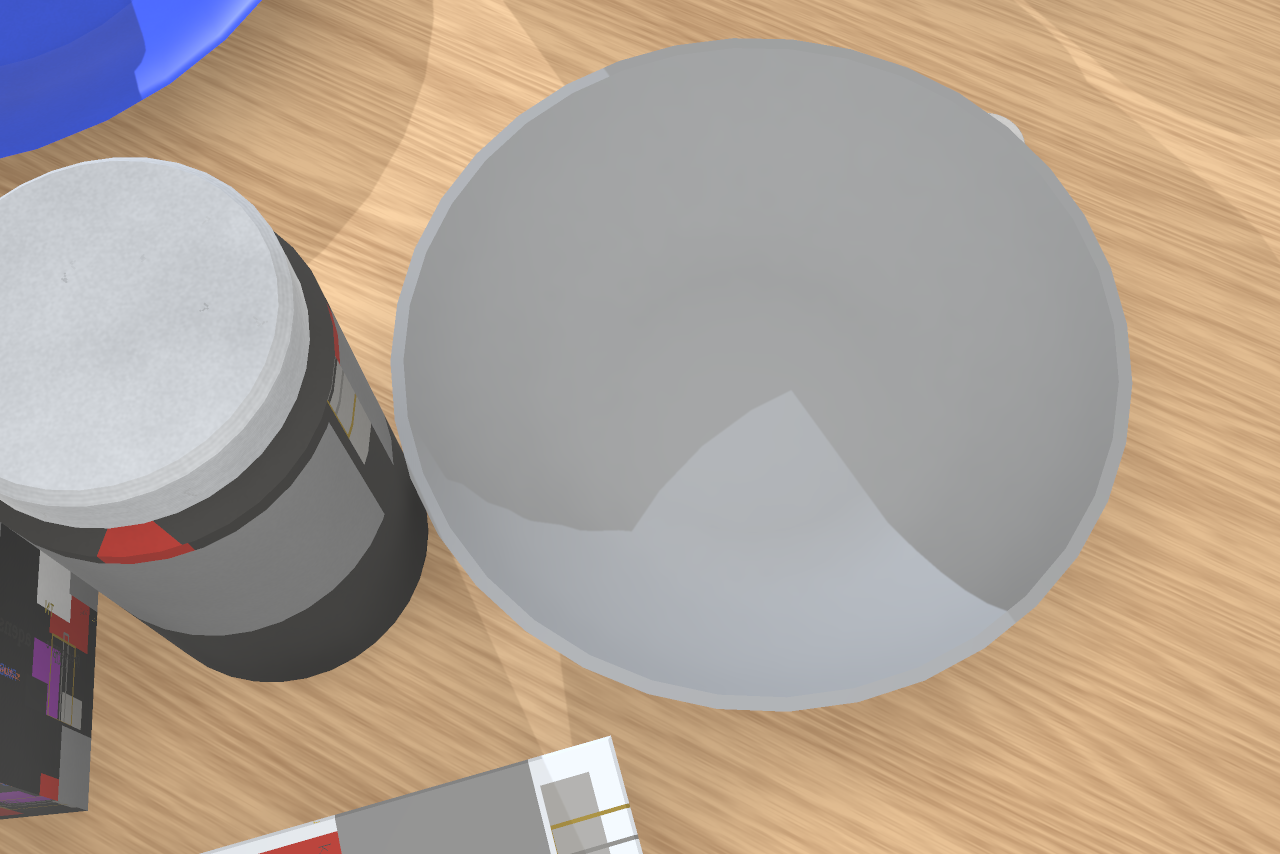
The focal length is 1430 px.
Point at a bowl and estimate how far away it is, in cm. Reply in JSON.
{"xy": [761, 374], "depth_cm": 36.0}
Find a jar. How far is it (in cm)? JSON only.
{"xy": [196, 422], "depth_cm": 22.6}
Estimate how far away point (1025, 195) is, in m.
0.347
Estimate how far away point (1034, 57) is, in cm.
39.8
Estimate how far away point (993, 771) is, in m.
0.327
